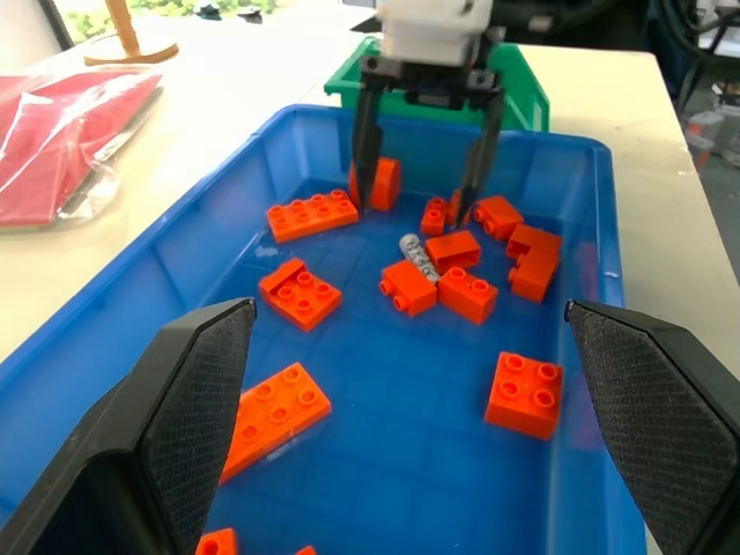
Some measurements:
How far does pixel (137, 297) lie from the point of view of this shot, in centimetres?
22.2 cm

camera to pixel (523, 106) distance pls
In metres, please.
0.410 m

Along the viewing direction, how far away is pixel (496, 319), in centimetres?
25.5 cm

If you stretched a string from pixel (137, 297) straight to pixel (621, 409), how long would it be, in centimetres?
21.3 cm

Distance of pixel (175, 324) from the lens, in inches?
3.1 in

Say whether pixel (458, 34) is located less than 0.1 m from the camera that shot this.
No

